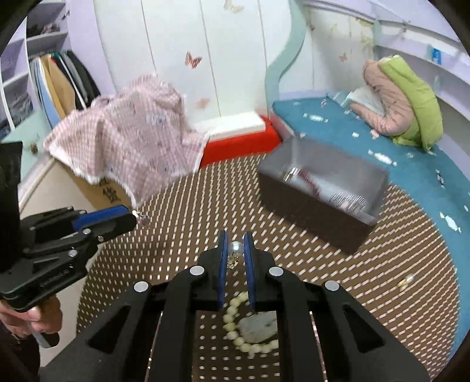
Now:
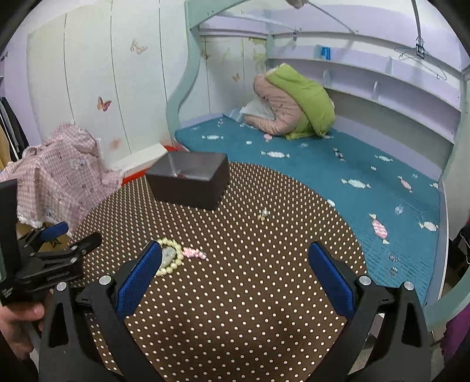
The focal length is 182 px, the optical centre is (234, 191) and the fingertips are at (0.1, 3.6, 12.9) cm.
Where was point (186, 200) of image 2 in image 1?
[315, 228]
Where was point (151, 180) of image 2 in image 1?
[262, 182]
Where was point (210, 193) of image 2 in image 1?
[360, 237]
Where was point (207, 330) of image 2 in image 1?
out of view
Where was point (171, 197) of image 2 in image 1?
[291, 213]
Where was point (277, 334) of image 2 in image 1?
out of view
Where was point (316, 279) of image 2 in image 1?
out of view
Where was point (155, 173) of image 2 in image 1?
[273, 175]
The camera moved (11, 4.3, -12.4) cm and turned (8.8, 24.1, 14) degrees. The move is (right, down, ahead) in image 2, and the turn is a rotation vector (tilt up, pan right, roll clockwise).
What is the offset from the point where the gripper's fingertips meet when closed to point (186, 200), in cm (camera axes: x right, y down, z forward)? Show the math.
Same point in image 1: (315, 228)
Lens distortion: too large to triangulate
Depth by eye: about 33.0 cm
Right of the camera: about -8.9 cm
Down from the camera: about 1.7 cm
From the fingertips = (right, down, depth) - fingertips = (-8.9, 1.7, 33.0) - (0.1, 3.6, 12.9) = (-9.0, -1.9, 20.1) cm
Between the fingers? no
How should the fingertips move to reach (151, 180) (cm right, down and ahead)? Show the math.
Same point in image 1: (262, 182)
Lens distortion: too large to triangulate
Depth by eye: about 32.4 cm
Right of the camera: about -16.1 cm
Down from the camera: about -2.1 cm
From the fingertips = (right, down, depth) - fingertips = (-16.1, -2.1, 32.4) - (0.1, 3.6, 12.9) = (-16.2, -5.7, 19.5) cm
Between the fingers? no
